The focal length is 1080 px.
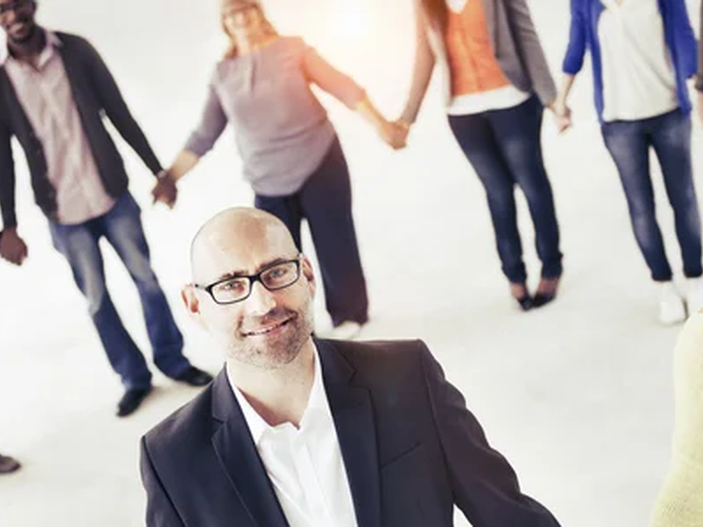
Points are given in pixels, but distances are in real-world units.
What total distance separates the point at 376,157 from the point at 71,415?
128 cm

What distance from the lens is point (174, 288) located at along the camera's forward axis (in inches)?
135

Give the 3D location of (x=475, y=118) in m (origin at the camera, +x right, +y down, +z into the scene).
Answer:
(0.41, -0.48, 3.56)

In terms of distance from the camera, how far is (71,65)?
3.22 meters

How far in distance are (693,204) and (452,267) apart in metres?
0.83

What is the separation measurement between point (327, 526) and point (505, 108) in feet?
6.15

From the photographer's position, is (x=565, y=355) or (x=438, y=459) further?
(x=565, y=355)

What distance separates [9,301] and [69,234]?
0.90 ft

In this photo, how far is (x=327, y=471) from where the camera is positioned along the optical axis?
2.10m

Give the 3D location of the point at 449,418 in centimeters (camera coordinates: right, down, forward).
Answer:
(19, 30, 212)

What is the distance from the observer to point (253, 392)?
2.11 m

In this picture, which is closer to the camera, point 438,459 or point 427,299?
point 438,459

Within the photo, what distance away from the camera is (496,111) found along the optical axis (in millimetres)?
3567

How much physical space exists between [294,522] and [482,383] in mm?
1558

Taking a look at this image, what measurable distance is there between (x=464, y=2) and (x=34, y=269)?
1.58 m

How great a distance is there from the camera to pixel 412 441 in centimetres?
210

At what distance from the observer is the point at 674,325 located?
3645 millimetres

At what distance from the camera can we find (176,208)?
3.38 meters

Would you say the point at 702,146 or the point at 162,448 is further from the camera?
the point at 702,146

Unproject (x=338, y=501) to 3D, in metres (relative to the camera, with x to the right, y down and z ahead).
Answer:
(-0.03, 0.46, 2.09)

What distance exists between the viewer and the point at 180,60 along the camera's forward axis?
331 centimetres
